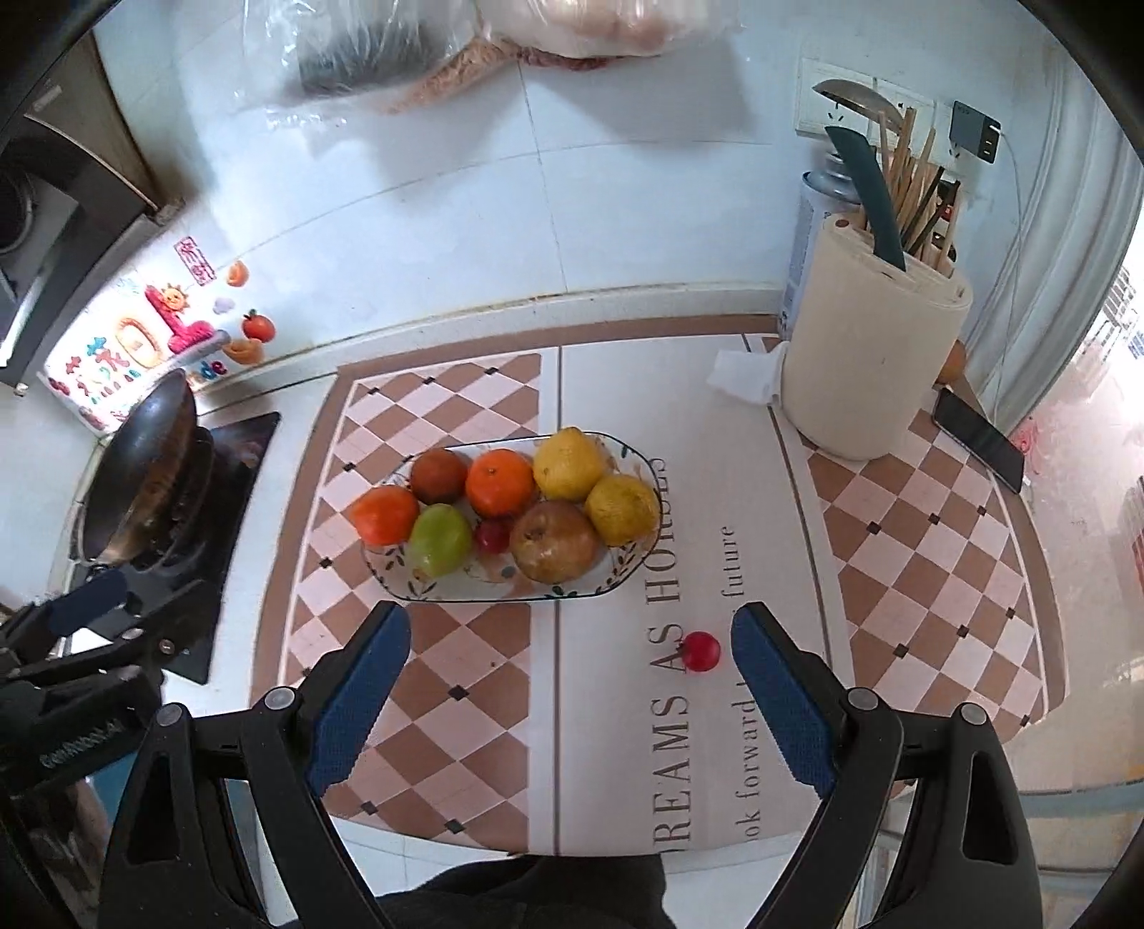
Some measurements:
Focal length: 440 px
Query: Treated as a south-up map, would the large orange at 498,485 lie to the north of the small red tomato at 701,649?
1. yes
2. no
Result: 2.
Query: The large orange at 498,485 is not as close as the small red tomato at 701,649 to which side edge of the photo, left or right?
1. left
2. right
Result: 2.
